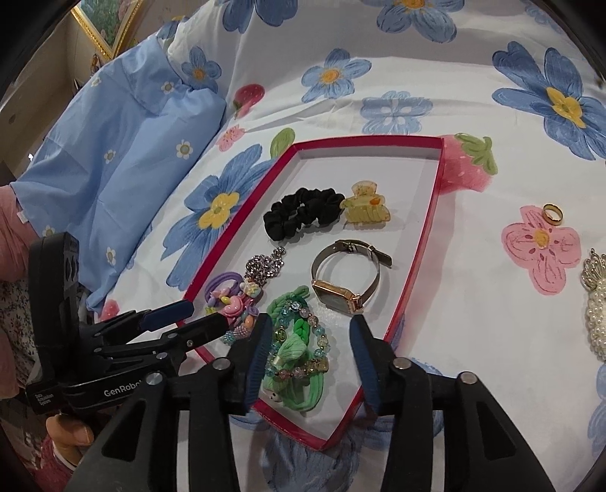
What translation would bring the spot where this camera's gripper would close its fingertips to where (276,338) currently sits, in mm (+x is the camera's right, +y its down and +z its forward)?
(-26, 25, 45)

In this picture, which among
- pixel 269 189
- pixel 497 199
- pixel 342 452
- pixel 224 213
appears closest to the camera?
pixel 342 452

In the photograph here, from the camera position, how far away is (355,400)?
11.0 cm

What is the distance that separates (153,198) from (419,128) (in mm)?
557

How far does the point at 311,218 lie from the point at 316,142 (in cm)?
13.7

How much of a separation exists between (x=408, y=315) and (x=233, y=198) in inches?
12.00

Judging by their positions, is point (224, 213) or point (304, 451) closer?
point (304, 451)

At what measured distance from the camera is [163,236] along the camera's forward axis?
1.308ft

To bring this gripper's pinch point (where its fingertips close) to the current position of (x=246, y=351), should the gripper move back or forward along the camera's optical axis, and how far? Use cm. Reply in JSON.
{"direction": "back", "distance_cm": 4.0}

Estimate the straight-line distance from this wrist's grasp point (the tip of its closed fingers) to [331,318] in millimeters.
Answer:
48

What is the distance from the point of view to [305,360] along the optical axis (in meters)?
0.145

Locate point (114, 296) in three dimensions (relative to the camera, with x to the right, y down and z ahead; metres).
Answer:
(-0.412, 0.078, 0.365)

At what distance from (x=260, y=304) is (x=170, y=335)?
97mm

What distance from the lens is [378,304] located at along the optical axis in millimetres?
162

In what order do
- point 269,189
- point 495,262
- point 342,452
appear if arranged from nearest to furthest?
point 342,452
point 495,262
point 269,189

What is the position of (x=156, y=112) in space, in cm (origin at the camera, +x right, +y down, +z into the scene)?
(-46.7, -45.3, 49.3)

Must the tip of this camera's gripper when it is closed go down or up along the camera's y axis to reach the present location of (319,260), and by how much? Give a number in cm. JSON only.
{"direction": "up", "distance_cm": 3.6}

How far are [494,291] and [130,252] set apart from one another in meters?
0.631

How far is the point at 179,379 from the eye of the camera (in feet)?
0.235

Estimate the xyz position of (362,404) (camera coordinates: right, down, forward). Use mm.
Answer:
(34, 91, 123)

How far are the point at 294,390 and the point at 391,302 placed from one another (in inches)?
3.62

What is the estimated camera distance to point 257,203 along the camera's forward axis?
288 mm

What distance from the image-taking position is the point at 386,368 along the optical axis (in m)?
0.078

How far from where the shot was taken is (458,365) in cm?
11.0

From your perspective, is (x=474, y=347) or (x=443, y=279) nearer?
(x=474, y=347)

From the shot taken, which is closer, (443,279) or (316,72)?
(443,279)

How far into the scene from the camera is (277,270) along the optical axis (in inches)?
8.92
